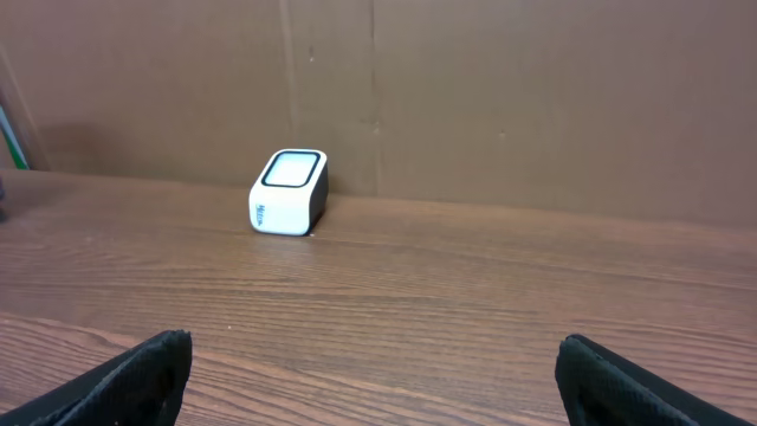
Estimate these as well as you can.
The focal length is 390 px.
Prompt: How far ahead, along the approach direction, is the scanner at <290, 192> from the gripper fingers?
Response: Roughly 16.3 in

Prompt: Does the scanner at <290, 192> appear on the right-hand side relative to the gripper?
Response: Nope

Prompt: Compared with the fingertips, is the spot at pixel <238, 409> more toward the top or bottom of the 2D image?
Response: Bottom

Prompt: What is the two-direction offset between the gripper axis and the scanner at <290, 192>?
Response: Left 4.7 in, down 4.8 in

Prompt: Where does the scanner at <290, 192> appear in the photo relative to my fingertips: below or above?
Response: Above

